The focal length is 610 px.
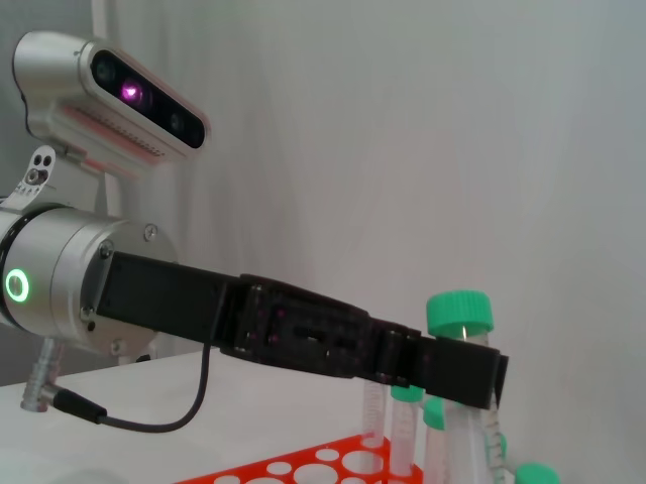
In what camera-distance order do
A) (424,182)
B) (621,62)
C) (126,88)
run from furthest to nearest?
1. (424,182)
2. (621,62)
3. (126,88)

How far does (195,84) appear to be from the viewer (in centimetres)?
97.8

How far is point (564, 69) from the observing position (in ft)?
1.452

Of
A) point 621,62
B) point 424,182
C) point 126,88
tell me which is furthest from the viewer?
point 424,182

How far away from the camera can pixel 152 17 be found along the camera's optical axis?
1046 mm

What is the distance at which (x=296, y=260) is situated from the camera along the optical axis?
2.625 ft

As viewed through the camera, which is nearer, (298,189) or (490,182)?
(490,182)

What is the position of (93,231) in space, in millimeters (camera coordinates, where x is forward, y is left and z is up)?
(234, 90, 5)

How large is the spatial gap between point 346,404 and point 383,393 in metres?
0.199

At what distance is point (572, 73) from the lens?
43.8cm

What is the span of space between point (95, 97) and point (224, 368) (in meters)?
0.525

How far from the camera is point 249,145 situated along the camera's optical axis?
33.82 inches

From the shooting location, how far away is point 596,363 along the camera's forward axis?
1.494ft

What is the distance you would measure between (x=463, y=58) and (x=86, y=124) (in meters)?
0.363

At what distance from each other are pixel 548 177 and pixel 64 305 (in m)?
0.362

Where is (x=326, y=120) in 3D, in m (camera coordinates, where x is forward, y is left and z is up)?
(0.697, 0.004, 0.141)

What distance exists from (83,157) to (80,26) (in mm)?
988

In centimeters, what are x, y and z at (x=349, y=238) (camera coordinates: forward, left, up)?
(69.2, -2.3, 0.6)

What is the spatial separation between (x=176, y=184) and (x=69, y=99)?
0.911 metres

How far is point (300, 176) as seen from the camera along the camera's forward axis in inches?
30.00

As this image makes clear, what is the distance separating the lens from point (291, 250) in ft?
2.653

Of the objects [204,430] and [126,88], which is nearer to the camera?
[126,88]

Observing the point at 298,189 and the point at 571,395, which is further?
the point at 298,189
